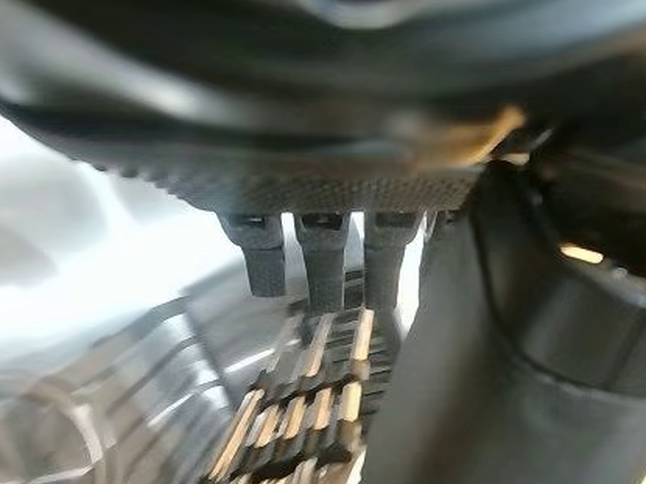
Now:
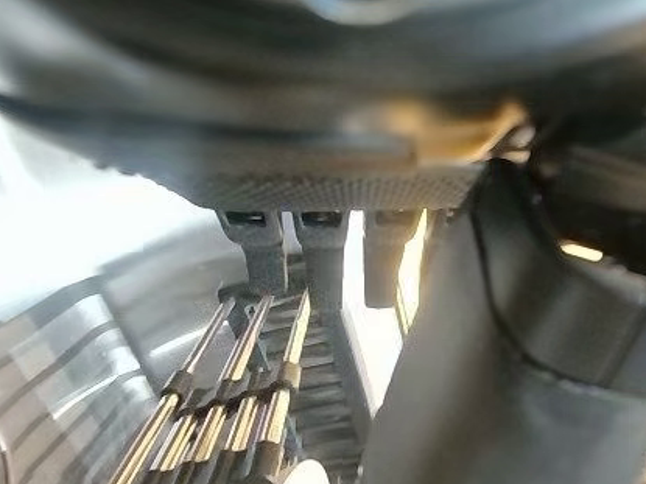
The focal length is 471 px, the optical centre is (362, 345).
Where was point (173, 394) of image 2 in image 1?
[259, 389]
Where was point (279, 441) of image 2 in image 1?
[355, 419]
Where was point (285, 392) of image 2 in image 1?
[356, 384]
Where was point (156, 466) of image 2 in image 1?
[252, 442]
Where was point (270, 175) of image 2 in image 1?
on the gripper
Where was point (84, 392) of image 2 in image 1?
[172, 400]
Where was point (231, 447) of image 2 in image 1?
[314, 426]
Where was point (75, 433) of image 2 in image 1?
[166, 435]
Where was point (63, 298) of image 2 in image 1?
[154, 316]
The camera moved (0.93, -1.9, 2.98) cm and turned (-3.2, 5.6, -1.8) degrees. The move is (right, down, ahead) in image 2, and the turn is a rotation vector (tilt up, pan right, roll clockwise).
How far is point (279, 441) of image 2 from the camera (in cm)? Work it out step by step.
In image 1: (355, 419)
Lens distortion: small
Without the rotation = (355, 419) rotated by (3.2, -5.6, 1.8) degrees = (307, 392)
Shift in y = 392 − 441 = -49 px
Pixels from centre = 392 − 345 = 47 px
Depth = (focal length × move down − pixels from centre × move ahead) ÷ shift = (471 × (-1.9) − 47 × 2.98) ÷ (-49) = (-894.9 − 140.06) ÷ (-49) = -1034.96 ÷ (-49) = 21.1 cm
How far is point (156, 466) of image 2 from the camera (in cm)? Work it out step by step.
In image 1: (252, 442)
Lens distortion: small
Without the rotation = (252, 442) rotated by (3.2, -5.6, 1.8) degrees = (201, 413)
Shift in y = 413 − 466 = -53 px
Pixels from centre = 413 − 345 = 68 px
Depth = (focal length × move down − pixels from centre × move ahead) ÷ shift = (471 × (-1.9) − 68 × 2.98) ÷ (-53) = (-894.9 − 202.64) ÷ (-53) = -1097.54 ÷ (-53) = 20.7 cm
